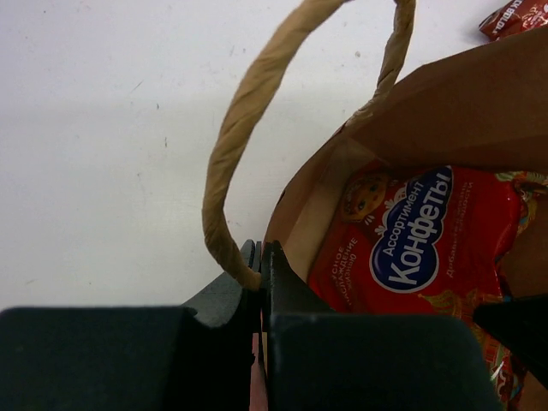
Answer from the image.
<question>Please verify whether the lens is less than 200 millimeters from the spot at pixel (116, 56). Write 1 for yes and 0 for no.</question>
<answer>0</answer>
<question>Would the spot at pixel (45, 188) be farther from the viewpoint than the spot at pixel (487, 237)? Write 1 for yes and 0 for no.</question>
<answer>1</answer>
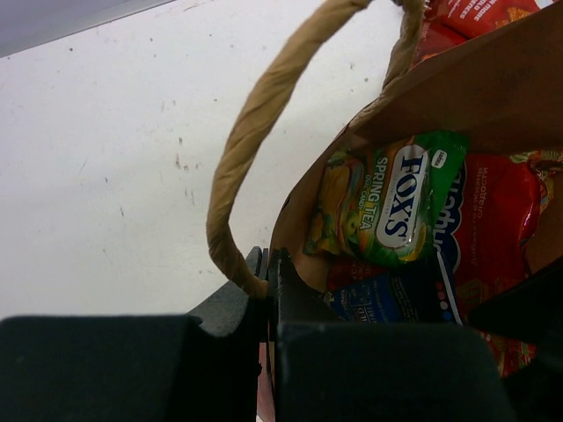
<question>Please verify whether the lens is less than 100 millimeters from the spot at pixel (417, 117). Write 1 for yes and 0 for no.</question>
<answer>0</answer>
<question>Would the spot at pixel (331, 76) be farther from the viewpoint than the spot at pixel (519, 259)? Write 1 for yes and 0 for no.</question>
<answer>1</answer>
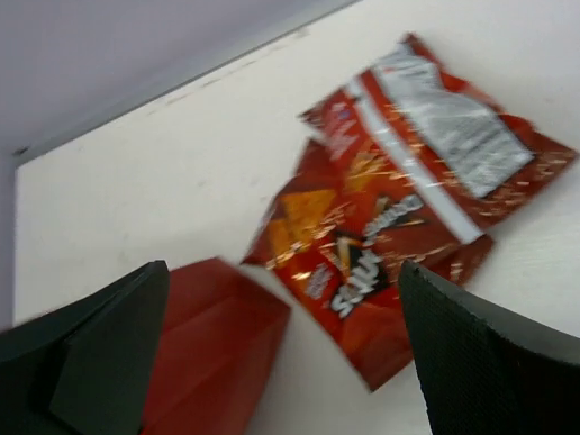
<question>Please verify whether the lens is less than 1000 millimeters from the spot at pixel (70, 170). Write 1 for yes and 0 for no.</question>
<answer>1</answer>
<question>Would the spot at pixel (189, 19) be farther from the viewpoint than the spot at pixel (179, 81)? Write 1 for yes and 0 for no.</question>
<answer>0</answer>
